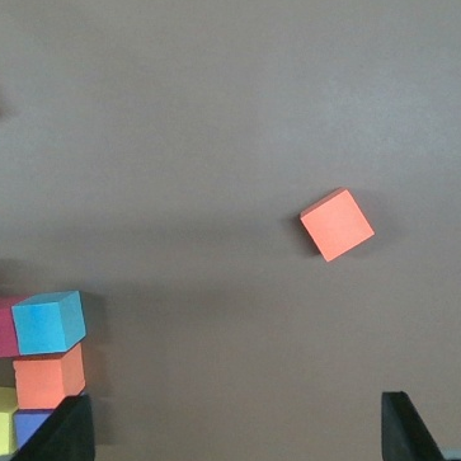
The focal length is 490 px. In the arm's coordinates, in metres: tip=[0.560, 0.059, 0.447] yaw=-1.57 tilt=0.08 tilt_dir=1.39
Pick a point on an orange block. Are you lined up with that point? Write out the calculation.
Orange block: pixel (337, 225)
Spot straight below the gripper: (285, 232)
Gap right in the picture ≈ 0.059 m
Gap up in the picture ≈ 0.015 m
Picture right, in the arm's axes = (cos(yaw), sin(yaw)) = (cos(-1.57), sin(-1.57)) = (0.001, -1.000)
Picture up, in the arm's axes = (-sin(yaw), cos(yaw)) = (1.000, 0.001)
Move = gap right × picture right + gap up × picture up = 0.059 × (0.001, -1.000) + 0.015 × (1.000, 0.001) = (0.015, -0.059) m
Goal = tip + move = (0.560, 0.059) + (0.015, -0.059) = (0.575, 0.000) m
Length of the move = √(0.015² + (-0.059)²) = 0.061 m
Lined up (within 0.02 m)? 0.061 ≥ 0.02, so no
